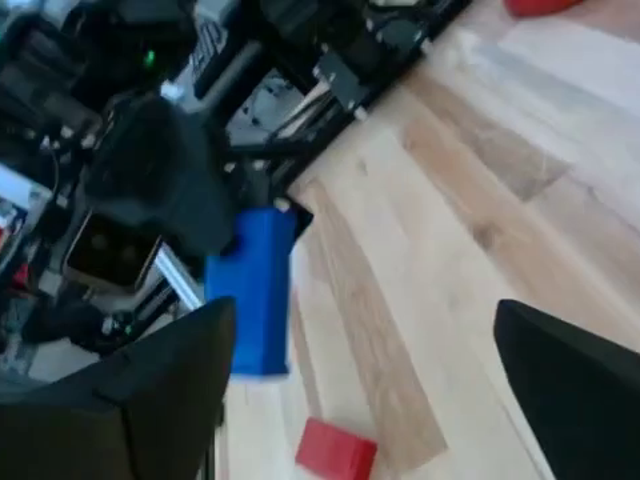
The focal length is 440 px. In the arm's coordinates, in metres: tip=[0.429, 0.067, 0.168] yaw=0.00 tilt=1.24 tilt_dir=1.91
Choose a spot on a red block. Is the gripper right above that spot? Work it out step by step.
Red block: at (336, 454)
Spot straight below the gripper: (615, 469)
Gap right in the image: about -0.163 m
Gap up in the image: about 0.036 m
Image right, in the arm's axes = (cos(yaw), sin(yaw)) = (cos(0.00), sin(0.00)) = (1.000, 0.000)
Image up, in the arm's axes = (-sin(yaw), cos(yaw)) = (0.000, 1.000)
Move = gap right * image right + gap up * image up = -0.163 * (1.000, 0.000) + 0.036 * (0.000, 1.000) = (-0.163, 0.036) m
New position = tip + move = (0.429, 0.067) + (-0.163, 0.036) = (0.266, 0.103) m
Length of the move = sqrt((-0.163)^2 + 0.036^2) = 0.167 m
Lined up (within 0.02 m)? 0.167 >= 0.02, so no
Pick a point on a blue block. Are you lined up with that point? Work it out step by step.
Blue block: at (248, 275)
Spot straight below the gripper: (615, 469)
Gap right in the image: about -0.054 m
Gap up in the image: about 0.041 m
Image right, in the arm's axes = (cos(yaw), sin(yaw)) = (cos(0.00), sin(0.00)) = (1.000, 0.000)
Image up, in the arm's axes = (-sin(yaw), cos(yaw)) = (0.000, 1.000)
Move = gap right * image right + gap up * image up = -0.054 * (1.000, 0.000) + 0.041 * (0.000, 1.000) = (-0.054, 0.041) m
New position = tip + move = (0.429, 0.067) + (-0.054, 0.041) = (0.375, 0.108) m
Length of the move = sqrt((-0.054)^2 + 0.041^2) = 0.068 m
Lined up (within 0.02 m)? 0.068 >= 0.02, so no
